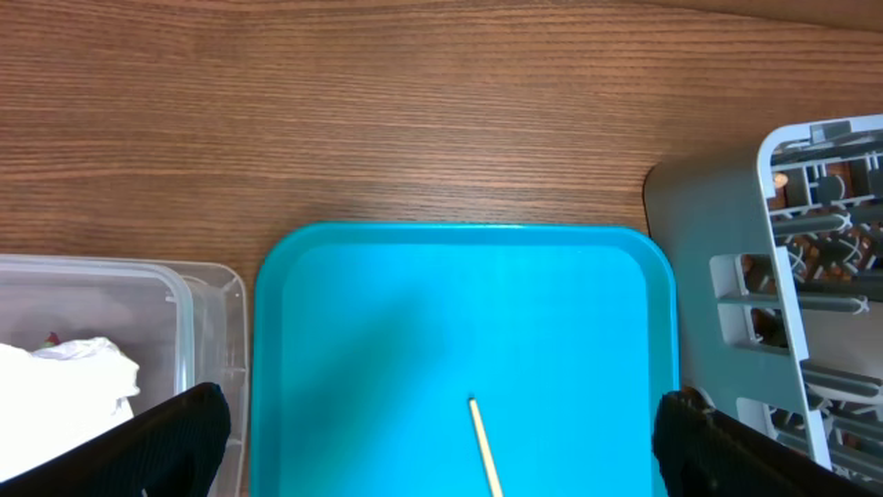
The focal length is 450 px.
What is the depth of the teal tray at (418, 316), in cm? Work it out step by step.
Real size ≈ 29.9 cm
Opposite edges: (255, 360), (676, 360)
Apparent size = 676 − 255 = 421 px
Distance from the camera = focal length × real size ÷ apparent size = 450 × 29.9 ÷ 421 = 32.0 cm
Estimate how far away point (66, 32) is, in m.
0.30
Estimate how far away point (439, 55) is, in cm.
33.8
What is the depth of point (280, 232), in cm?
31.0
